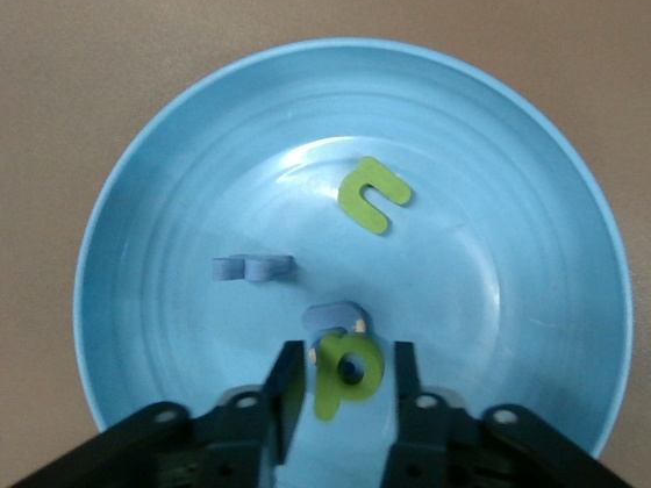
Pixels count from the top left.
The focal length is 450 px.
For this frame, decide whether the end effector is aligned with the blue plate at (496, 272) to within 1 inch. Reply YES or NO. NO
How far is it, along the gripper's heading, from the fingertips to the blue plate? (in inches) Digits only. 0.5
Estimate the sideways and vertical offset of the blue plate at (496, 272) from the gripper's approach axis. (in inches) 2.2 right and 1.5 up
